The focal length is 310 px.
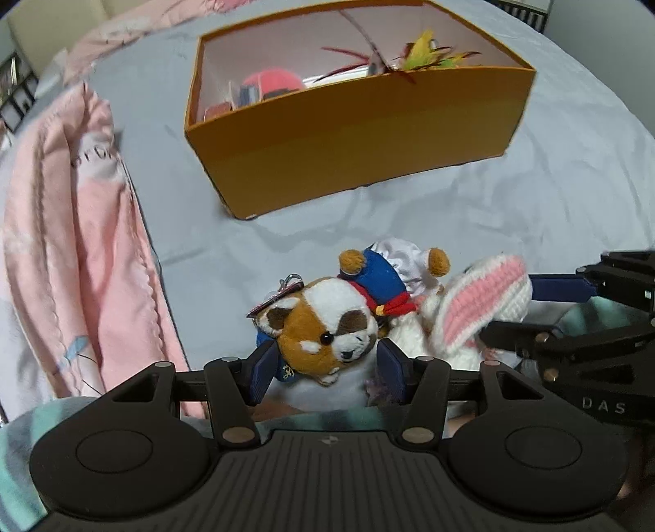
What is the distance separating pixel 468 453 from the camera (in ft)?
0.165

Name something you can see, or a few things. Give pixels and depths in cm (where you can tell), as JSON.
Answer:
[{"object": "teal striped sleeve", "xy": [24, 441]}, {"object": "open orange box", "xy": [368, 135], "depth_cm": 21.1}]

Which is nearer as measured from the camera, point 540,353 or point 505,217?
point 540,353

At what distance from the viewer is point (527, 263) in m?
0.227

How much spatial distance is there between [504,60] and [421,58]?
85mm

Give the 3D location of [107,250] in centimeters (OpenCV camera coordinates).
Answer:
(-20.3, -2.1, 22.7)

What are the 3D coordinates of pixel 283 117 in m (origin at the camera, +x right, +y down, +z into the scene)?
(-0.029, -0.100, 0.178)

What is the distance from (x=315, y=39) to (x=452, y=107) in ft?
0.695

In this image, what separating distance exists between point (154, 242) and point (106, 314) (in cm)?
9.1

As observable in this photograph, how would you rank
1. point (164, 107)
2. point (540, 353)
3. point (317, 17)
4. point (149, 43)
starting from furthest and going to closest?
point (149, 43) > point (164, 107) > point (317, 17) > point (540, 353)

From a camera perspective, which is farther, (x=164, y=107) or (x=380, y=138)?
(x=164, y=107)

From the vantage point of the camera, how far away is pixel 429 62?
0.219 meters

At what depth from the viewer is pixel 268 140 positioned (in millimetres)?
191

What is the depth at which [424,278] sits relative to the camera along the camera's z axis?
0.182 meters

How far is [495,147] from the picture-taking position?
25.6cm

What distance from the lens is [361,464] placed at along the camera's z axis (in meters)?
0.052

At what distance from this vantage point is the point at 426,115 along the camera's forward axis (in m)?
0.203

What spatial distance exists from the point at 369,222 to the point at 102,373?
0.246 metres
